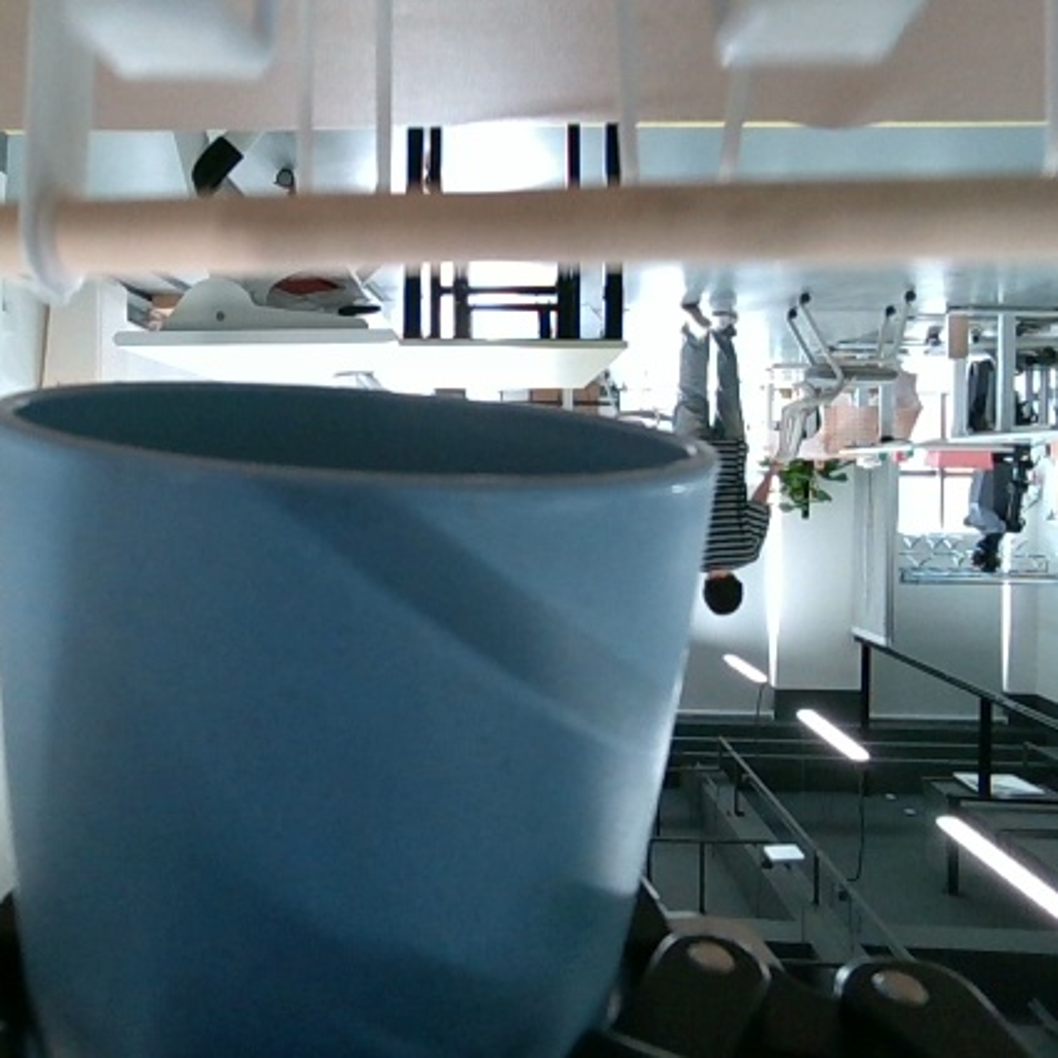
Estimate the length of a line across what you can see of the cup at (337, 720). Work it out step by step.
Physical size ≈ 6.6 cm
Endpoints: (3, 720), (673, 720)
Apparent size = 673 − 3 = 670 px
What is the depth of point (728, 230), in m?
0.147
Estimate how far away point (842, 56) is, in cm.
43.8
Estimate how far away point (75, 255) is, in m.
0.163
